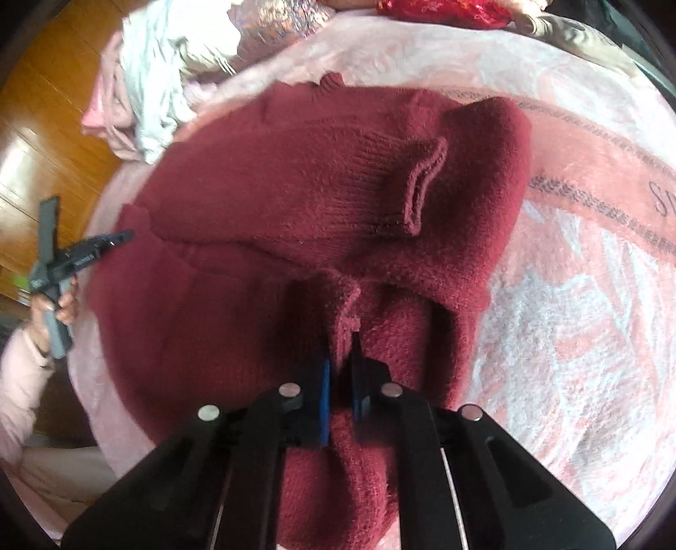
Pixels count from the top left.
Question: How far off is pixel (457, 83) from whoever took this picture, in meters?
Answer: Roughly 0.198 m

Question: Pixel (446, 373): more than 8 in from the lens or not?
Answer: No

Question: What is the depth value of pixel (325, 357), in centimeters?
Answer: Roughly 10.2 cm

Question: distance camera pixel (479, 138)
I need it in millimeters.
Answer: Roughly 135 mm

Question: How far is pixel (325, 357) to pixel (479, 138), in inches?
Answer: Roughly 6.4 in

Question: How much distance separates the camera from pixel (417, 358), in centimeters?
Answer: Roughly 12.4 cm

